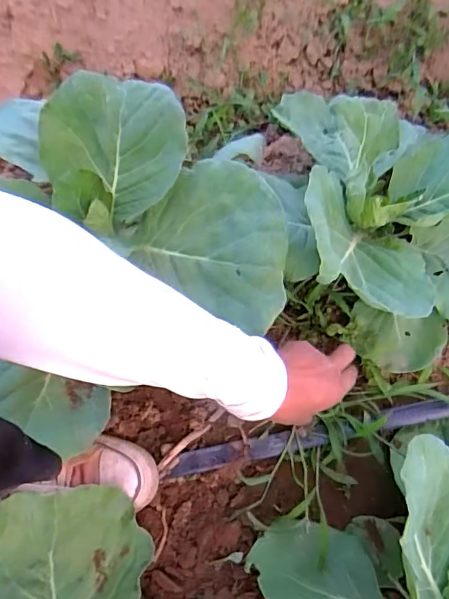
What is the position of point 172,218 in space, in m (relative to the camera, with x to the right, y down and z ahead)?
(-0.049, -0.077, 0.478)

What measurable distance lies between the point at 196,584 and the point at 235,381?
23.9 centimetres

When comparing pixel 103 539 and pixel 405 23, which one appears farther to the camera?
pixel 405 23

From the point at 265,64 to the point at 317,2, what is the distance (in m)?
0.12

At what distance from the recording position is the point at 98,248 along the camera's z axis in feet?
0.90

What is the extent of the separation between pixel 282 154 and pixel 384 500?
1.668 ft

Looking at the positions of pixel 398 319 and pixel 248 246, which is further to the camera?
pixel 398 319

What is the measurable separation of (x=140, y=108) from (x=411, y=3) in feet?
2.08

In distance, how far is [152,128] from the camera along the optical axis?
0.46m

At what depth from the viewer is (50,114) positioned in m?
0.48

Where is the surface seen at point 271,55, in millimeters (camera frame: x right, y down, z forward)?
(84, -407, 836)

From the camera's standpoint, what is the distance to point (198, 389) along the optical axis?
1.080ft

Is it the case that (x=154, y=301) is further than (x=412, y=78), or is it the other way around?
(x=412, y=78)

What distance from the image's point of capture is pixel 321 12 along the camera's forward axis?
0.82 metres

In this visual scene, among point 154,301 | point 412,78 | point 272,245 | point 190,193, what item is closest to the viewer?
point 154,301

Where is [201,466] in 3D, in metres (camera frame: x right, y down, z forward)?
(-0.023, 0.169, 0.461)

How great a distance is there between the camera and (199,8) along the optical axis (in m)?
0.84

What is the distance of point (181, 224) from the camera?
0.48 m

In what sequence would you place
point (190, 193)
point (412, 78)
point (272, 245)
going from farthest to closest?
point (412, 78), point (190, 193), point (272, 245)

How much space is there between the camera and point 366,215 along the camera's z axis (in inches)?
18.72

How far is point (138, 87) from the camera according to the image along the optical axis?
454 millimetres

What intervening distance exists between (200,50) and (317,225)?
1.875ft

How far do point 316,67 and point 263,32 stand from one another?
0.11 metres
